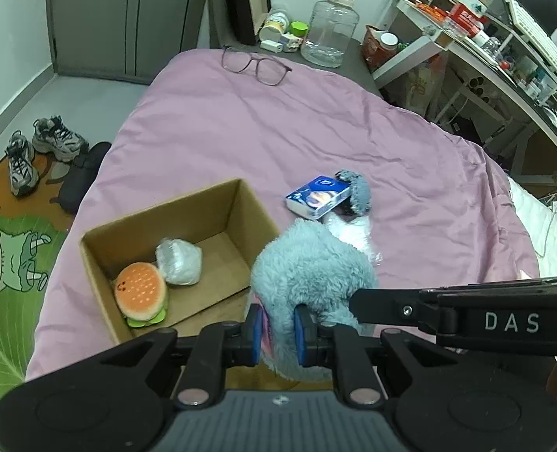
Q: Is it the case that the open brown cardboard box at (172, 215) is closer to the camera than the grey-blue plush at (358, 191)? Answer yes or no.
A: yes
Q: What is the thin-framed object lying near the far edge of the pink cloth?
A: It is a pair of eyeglasses.
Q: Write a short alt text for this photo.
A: A black robot gripper holds a fluffy light-blue item over an open box on a surface covered with a pink cloth.
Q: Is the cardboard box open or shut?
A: Open at the top
